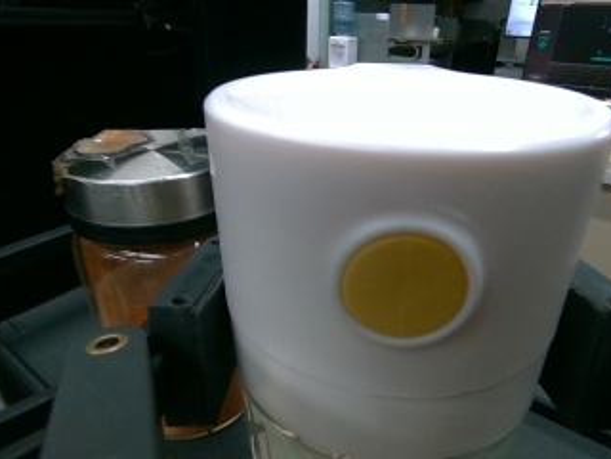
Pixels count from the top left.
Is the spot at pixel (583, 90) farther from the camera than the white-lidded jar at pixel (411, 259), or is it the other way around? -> The spot at pixel (583, 90).
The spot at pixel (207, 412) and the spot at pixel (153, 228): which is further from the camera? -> The spot at pixel (153, 228) lies farther out.
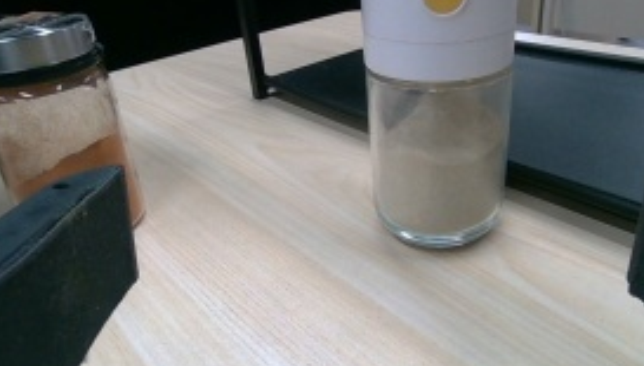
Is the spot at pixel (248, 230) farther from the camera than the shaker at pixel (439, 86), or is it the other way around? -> The spot at pixel (248, 230).
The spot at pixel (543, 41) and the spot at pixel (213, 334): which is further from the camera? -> The spot at pixel (543, 41) lies farther out.
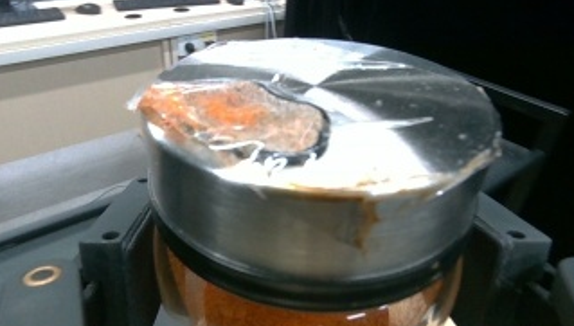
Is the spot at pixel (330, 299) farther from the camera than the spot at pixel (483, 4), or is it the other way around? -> The spot at pixel (483, 4).
